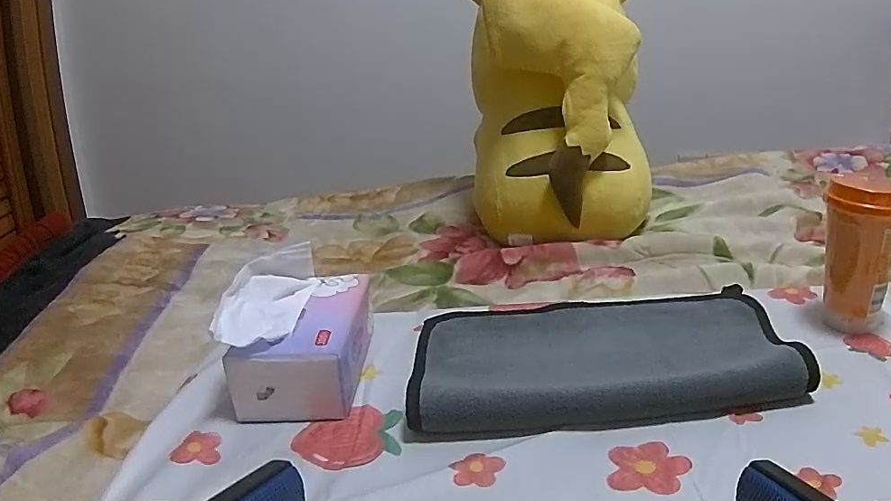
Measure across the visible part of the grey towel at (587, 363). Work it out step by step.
True span ≈ 30.0 cm
Edges: (408, 381), (802, 343)
Span in pixels = √((802 − 408)² + (381 − 343)²) = 396 px
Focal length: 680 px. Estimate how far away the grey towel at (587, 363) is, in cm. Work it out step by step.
Distance from the camera = focal length × true span ÷ span in pixels = 680 × 30.0 ÷ 396 = 51.5 cm
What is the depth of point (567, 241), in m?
0.852
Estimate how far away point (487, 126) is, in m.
0.883
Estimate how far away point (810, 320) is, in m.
0.604
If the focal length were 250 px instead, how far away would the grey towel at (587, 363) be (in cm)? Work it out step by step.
Distance from the camera = focal length × true span ÷ span in pixels = 250 × 30.0 ÷ 396 = 18.9 cm
